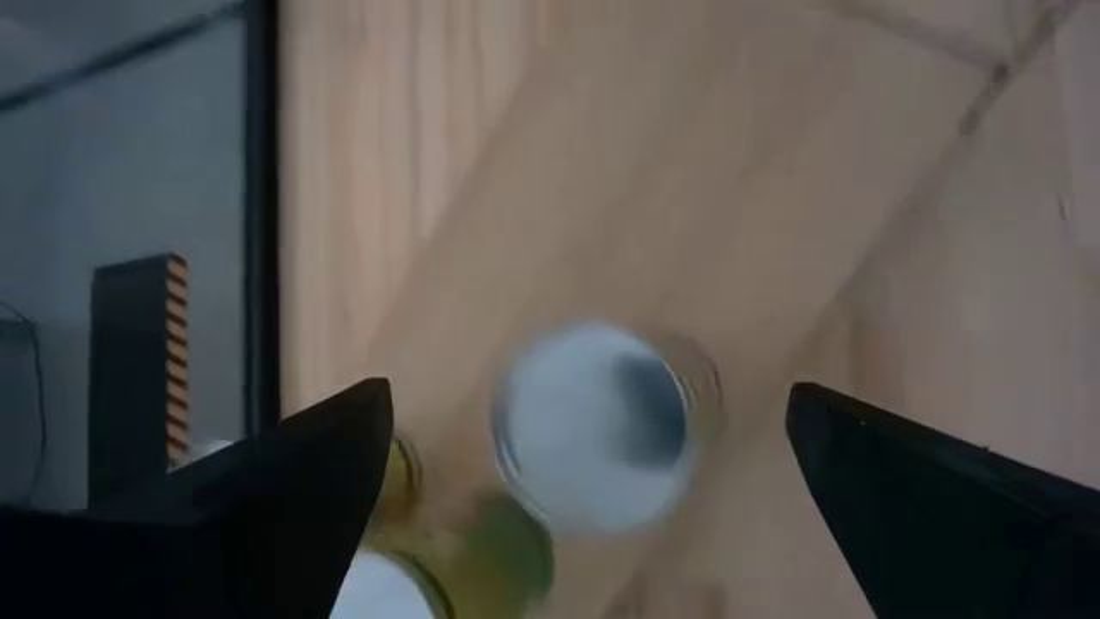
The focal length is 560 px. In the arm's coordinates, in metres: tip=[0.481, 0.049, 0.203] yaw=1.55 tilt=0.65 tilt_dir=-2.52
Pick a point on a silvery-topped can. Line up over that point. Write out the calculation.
Silvery-topped can: pixel (609, 392)
Spot straight below the gripper: (679, 409)
Offset right in the image ≈ -0.022 m
Offset up in the image ≈ 0.005 m
Image right, in the arm's axes = (cos(yaw), sin(yaw)) = (cos(1.55), sin(1.55)) = (0.021, 1.000)
Image up, in the arm's axes = (-sin(yaw), cos(yaw)) = (-1.000, 0.021)
Move = offset right × image right + offset up × image up = -0.022 × (0.021, 1.000) + 0.005 × (-1.000, 0.021) = (-0.005, -0.022) m
New position = tip + move = (0.481, 0.049) + (-0.005, -0.022) = (0.476, 0.027) m
Distance to move = √((-0.005)² + (-0.022)²) = 0.023 m
Lined up to begin with (within 0.02 m)? 0.023 ≥ 0.02, so no
